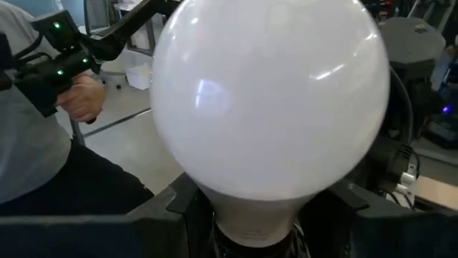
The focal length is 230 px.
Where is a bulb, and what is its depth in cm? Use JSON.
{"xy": [270, 82], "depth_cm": 5.1}
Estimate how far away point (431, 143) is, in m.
1.83
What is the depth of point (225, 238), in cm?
8.6
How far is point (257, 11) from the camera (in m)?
0.05
